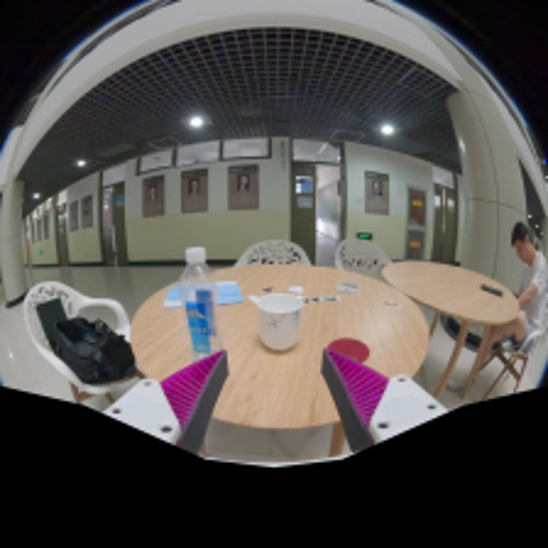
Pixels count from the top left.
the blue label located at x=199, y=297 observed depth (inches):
12.6
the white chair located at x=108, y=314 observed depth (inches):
79.7
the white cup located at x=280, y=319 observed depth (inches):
15.5
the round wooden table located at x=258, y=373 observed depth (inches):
14.2
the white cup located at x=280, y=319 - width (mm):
75
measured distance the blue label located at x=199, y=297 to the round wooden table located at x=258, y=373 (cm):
17.3
